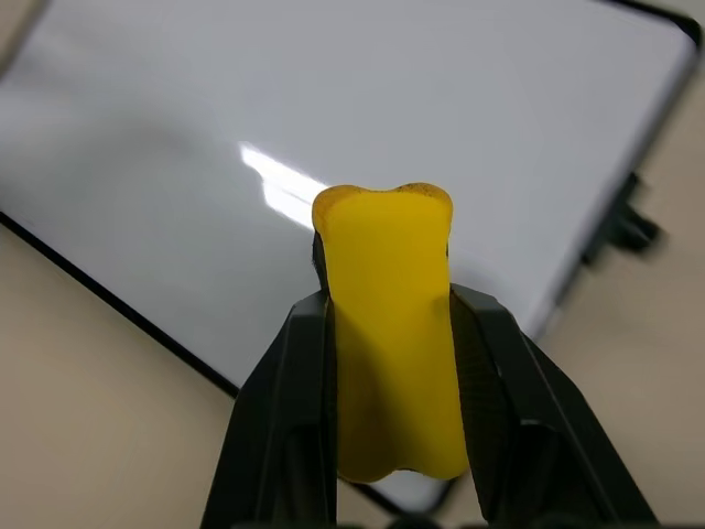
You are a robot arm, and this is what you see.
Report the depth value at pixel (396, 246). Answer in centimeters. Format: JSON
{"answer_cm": 9.5}
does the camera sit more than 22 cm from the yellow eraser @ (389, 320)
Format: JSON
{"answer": false}
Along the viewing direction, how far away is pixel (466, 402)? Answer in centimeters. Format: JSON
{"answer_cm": 8.5}
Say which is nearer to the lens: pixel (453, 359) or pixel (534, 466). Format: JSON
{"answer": "pixel (534, 466)"}
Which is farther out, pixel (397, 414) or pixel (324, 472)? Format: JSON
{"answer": "pixel (397, 414)"}
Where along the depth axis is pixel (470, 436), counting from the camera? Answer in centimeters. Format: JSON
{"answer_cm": 8.2}
